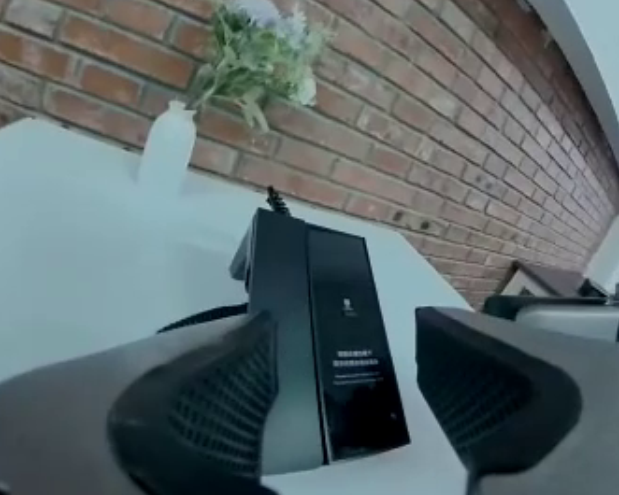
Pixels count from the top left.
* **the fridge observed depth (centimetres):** no fridge visible
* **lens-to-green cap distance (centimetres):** not in this picture
